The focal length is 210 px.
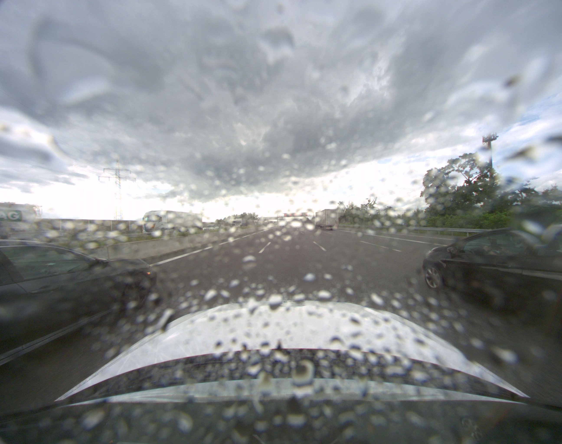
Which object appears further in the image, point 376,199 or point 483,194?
point 376,199

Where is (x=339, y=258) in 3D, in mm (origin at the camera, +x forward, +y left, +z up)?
(8976, -2340, -1568)

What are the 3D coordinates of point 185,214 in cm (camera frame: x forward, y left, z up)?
(4065, 1926, 112)

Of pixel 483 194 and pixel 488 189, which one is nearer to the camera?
pixel 483 194

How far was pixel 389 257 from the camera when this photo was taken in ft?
29.1

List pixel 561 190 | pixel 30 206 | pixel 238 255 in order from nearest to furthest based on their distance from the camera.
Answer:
pixel 238 255, pixel 30 206, pixel 561 190

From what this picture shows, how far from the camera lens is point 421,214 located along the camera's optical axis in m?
39.1

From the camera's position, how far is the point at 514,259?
9.38ft

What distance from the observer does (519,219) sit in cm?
1814

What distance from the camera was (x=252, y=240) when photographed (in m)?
19.0

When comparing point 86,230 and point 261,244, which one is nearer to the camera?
point 261,244

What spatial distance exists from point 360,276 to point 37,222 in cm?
3009

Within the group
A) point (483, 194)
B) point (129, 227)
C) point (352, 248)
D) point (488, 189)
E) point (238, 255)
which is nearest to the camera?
point (238, 255)

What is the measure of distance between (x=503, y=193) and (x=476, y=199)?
797 cm

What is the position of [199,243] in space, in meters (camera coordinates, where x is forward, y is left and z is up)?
(14.86, 6.06, -1.57)

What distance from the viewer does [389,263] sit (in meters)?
7.59

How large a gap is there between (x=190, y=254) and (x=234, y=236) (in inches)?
544

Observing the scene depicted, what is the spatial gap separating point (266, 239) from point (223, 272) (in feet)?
44.0

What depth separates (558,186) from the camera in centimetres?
2296

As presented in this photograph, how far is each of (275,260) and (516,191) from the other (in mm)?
33010

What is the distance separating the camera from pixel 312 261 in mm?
8267

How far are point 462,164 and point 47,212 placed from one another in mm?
53151

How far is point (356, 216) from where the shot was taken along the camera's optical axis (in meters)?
79.6
